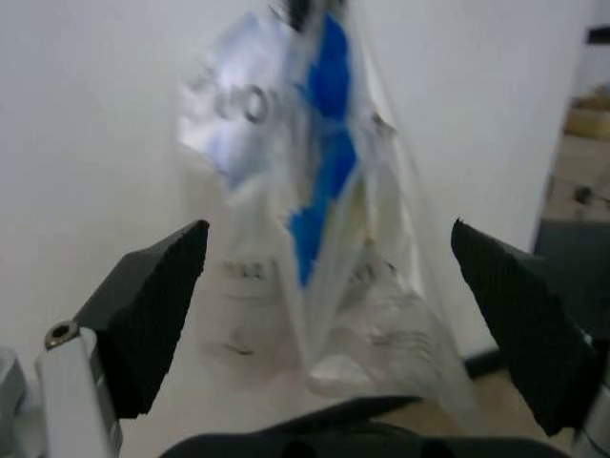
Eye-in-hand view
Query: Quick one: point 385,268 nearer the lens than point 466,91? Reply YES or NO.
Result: YES
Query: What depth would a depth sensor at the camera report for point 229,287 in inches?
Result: around 14.6 inches
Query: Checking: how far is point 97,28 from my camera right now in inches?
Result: around 12.8 inches
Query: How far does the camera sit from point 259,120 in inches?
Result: around 13.9 inches
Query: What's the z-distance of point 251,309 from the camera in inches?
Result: around 14.6 inches
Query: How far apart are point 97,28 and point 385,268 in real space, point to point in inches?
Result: around 15.1 inches
